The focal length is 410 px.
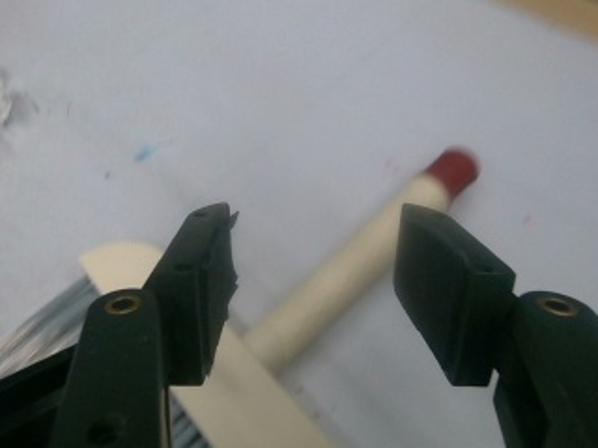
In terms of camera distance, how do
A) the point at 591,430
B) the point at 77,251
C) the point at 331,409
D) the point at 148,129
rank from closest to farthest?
1. the point at 591,430
2. the point at 331,409
3. the point at 77,251
4. the point at 148,129

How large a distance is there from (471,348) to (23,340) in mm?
178

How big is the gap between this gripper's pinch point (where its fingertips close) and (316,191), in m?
0.11

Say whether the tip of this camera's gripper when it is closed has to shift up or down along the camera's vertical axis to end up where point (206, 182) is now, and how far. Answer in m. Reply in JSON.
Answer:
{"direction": "up", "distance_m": 0.029}

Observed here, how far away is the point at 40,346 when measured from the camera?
0.548 feet

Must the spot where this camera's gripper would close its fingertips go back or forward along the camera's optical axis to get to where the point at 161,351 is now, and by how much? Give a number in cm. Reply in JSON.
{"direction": "back", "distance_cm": 5.2}

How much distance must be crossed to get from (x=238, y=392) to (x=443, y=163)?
141mm

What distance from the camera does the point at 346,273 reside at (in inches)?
7.17

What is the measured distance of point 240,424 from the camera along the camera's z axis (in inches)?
5.45

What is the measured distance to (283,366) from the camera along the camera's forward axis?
0.17 meters

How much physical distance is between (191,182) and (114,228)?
46 mm

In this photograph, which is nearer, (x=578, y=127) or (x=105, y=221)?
(x=105, y=221)

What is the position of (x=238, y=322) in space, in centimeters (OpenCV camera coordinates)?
(-2.7, 4.4, 18.0)

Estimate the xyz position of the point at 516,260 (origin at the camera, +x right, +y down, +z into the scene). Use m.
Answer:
(0.106, 0.018, 0.202)

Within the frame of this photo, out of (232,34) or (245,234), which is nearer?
(245,234)

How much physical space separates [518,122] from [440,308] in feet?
0.69

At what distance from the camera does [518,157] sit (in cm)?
23.5

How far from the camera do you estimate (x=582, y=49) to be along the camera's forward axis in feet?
0.94

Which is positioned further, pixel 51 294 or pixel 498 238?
pixel 498 238

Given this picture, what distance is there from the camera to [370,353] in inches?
6.94

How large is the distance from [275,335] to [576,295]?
14.2 centimetres

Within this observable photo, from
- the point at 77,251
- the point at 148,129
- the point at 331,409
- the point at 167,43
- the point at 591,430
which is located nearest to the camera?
the point at 591,430

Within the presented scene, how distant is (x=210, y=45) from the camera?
273 mm

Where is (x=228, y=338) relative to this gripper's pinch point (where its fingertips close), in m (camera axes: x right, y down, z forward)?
(-0.030, 0.037, 0.040)

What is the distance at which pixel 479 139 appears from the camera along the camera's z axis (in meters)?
0.24

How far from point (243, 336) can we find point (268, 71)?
0.17 m

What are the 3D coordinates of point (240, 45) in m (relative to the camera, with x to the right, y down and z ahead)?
(-0.040, -0.122, 0.274)
